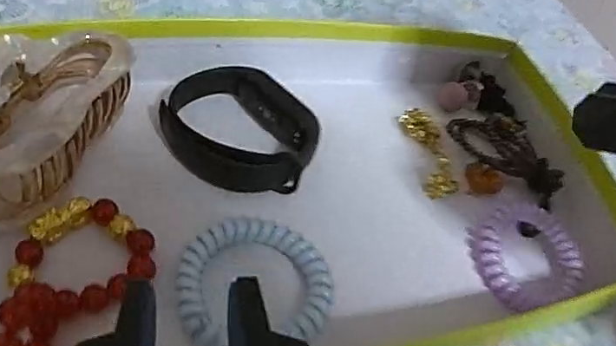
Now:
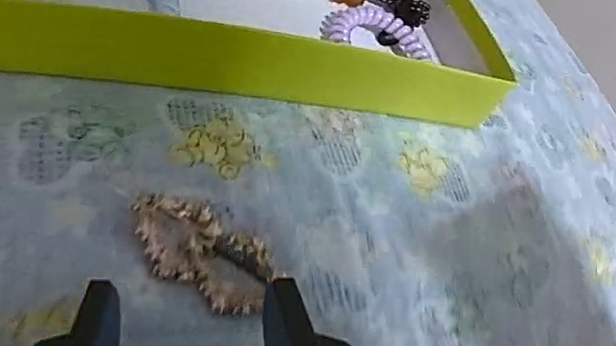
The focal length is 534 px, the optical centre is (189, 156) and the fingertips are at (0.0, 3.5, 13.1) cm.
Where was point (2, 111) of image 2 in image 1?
out of view
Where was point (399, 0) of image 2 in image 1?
[533, 172]
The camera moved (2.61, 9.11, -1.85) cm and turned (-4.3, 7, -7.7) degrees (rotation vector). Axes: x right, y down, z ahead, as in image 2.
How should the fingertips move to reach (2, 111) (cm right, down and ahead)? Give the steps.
Same point in image 1: out of view, so can't triangulate
Estimated depth ≈ 16.1 cm
Right of the camera ≈ -5.9 cm
Down from the camera ≈ -1.4 cm
From the fingertips = (right, down, depth) - fingertips = (-5.9, -1.4, 16.1) - (0.0, 3.5, 13.1) = (-5.9, -4.9, 3.0) cm
Between the fingers? no
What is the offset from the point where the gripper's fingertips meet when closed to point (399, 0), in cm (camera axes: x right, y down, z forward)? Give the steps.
Same point in image 1: (533, 172)
Lens distortion: too large to triangulate
Estimated depth ≈ 25.3 cm
Right of the camera ≈ 10.9 cm
Down from the camera ≈ -8.1 cm
From the fingertips = (right, down, depth) - fingertips = (10.9, -8.1, 25.3) - (0.0, 3.5, 13.1) = (10.9, -11.6, 12.2) cm
Between the fingers? no
